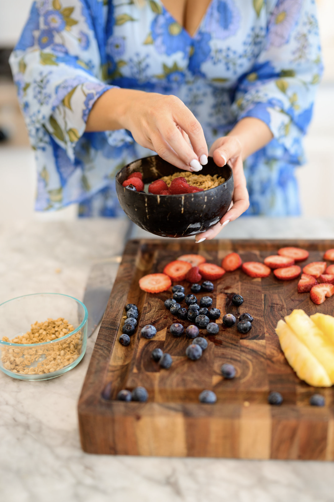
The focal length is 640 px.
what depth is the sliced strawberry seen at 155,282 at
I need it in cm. 73 cm
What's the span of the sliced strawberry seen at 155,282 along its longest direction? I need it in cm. 4 cm
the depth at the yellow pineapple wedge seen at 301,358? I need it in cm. 59 cm
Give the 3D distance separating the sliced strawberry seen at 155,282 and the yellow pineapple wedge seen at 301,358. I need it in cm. 21 cm
